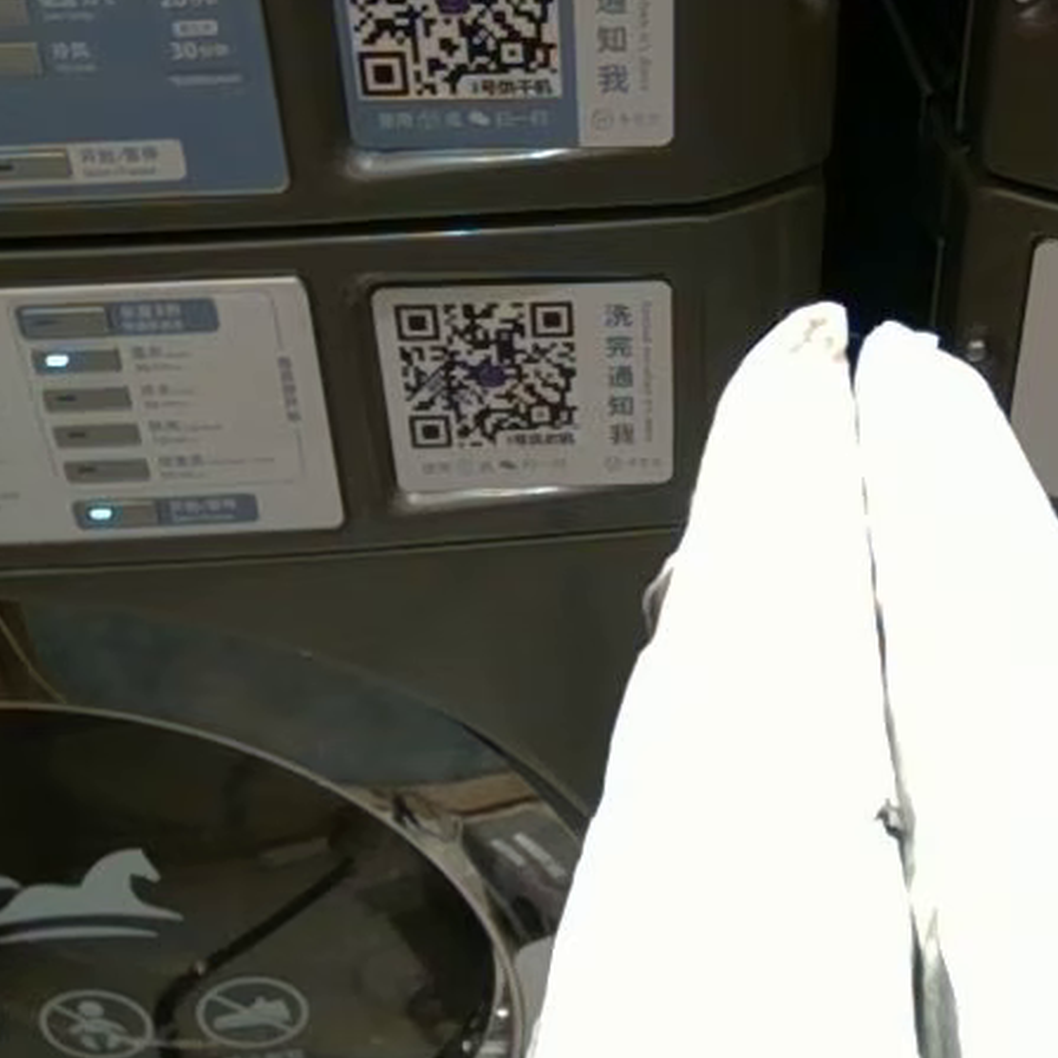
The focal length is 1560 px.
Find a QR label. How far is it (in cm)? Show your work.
Location: (525, 367)
Opposite edges: (385, 392), (671, 385)
Apparent size = sqrt((671 - 385)^2 + (392 - 385)^2) = 286 px
True size: about 10.1 cm
Distance from the camera = focal length * true size / apparent size = 1560 * 10.1 / 286 = 55.1 cm
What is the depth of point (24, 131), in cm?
46.6
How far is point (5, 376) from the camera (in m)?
0.517
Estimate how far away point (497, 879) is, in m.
0.718
